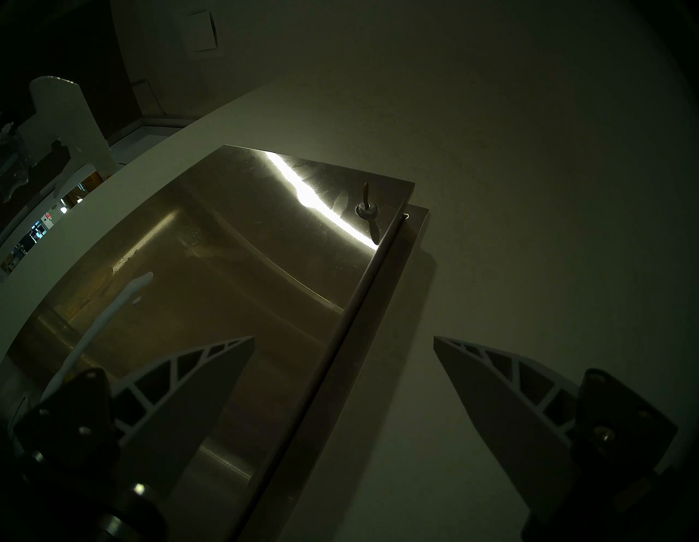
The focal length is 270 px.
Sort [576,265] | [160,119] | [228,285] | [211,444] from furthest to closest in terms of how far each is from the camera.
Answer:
[160,119], [576,265], [228,285], [211,444]

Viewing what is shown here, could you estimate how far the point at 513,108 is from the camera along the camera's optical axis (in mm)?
613

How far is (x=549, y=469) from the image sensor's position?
0.048 m

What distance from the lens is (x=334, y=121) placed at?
1.862 ft

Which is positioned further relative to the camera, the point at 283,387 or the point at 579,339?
the point at 579,339

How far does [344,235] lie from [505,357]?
19.4 cm

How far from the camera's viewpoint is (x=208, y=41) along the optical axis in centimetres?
128.1

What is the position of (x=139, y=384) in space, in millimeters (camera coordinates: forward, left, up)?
(62, 55, -31)

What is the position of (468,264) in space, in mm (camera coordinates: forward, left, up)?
(301, -143, 6)

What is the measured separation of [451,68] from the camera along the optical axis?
85.3 centimetres

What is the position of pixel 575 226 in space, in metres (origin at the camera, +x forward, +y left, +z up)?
(0.332, -0.328, 0.060)

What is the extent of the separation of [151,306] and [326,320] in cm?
15.3

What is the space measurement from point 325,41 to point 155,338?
56.31 inches

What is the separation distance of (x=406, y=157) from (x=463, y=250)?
0.226 m

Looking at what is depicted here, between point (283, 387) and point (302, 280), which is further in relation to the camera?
point (302, 280)

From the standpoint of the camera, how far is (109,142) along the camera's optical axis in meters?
1.377

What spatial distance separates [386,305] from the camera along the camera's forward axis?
26.9 cm

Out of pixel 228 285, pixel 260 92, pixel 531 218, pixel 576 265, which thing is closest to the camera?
pixel 228 285

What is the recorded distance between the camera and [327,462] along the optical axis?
0.610 feet

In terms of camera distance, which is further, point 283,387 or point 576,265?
point 576,265

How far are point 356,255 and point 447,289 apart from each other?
11.3 cm

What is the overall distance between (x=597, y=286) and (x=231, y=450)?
0.398 m

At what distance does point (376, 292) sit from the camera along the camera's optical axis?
0.279m
